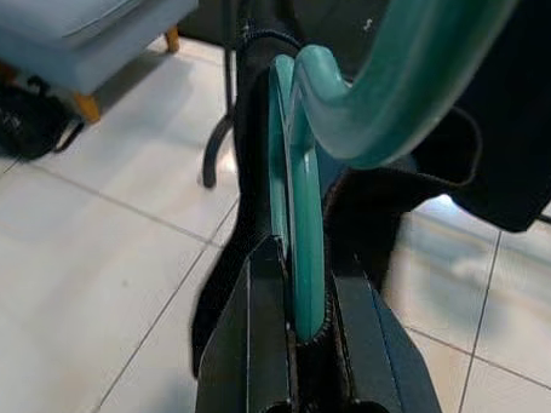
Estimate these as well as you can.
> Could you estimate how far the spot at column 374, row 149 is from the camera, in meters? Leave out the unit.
0.063
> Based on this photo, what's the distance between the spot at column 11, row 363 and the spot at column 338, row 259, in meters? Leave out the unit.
0.921
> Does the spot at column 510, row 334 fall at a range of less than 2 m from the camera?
yep
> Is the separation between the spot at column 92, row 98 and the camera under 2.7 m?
yep
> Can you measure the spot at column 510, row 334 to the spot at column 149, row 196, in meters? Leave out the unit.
0.760
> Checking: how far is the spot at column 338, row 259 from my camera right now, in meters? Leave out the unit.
0.088
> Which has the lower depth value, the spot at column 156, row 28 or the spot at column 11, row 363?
spot at column 11, row 363
